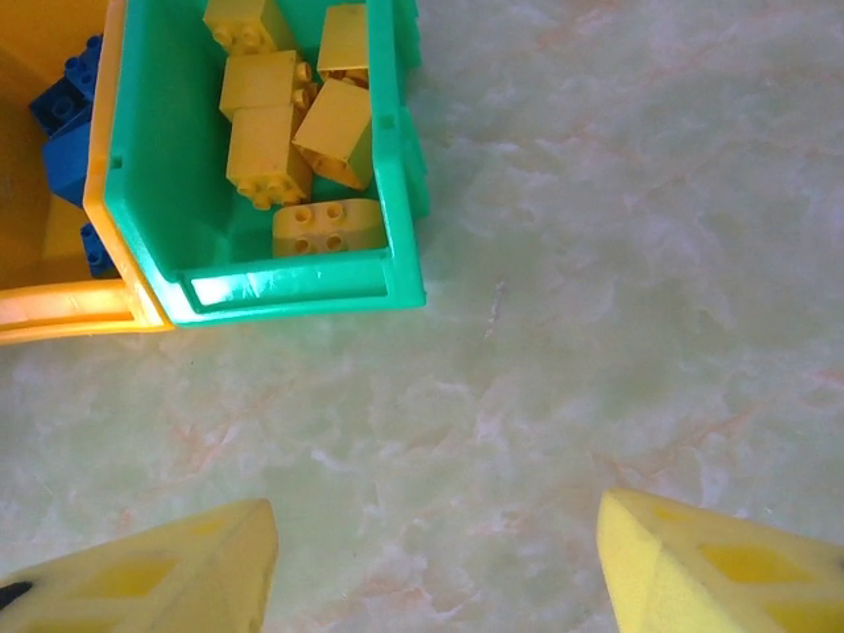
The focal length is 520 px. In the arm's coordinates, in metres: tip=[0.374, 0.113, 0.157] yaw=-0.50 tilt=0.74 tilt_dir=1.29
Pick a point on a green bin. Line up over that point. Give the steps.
Green bin: pixel (198, 238)
Spot straight below the gripper: (498, 486)
Offset right in the picture ≈ -0.134 m
Offset up in the picture ≈ 0.117 m
Picture right, in the arm's axes = (cos(yaw), sin(yaw)) = (cos(-0.50), sin(-0.50)) = (0.878, -0.479)
Picture up, in the arm's axes = (-sin(yaw), cos(yaw)) = (0.479, 0.878)
Move = offset right × picture right + offset up × picture up = -0.134 × (0.878, -0.479) + 0.117 × (0.479, 0.878) = (-0.062, 0.167) m
Target = tip + move = (0.374, 0.113) + (-0.062, 0.167) = (0.312, 0.280) m
Distance to move = √((-0.062)² + 0.167²) = 0.178 m
Lined up before the move (within 0.02 m)? 0.178 ≥ 0.02, so no
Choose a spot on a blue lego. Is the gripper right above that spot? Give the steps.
Blue lego: pixel (66, 152)
Spot straight below the gripper: (498, 486)
Offset right in the picture ≈ -0.214 m
Offset up in the picture ≈ 0.174 m
Picture right, in the arm's axes = (cos(yaw), sin(yaw)) = (cos(-0.50), sin(-0.50)) = (0.878, -0.479)
Picture up, in the arm's axes = (-sin(yaw), cos(yaw)) = (0.479, 0.878)
Move = offset right × picture right + offset up × picture up = -0.214 × (0.878, -0.479) + 0.174 × (0.479, 0.878) = (-0.105, 0.255) m
Target = tip + move = (0.374, 0.113) + (-0.105, 0.255) = (0.269, 0.368) m
Distance to move = √((-0.105)² + 0.255²) = 0.276 m
Lined up (within 0.02 m)? 0.276 ≥ 0.02, so no
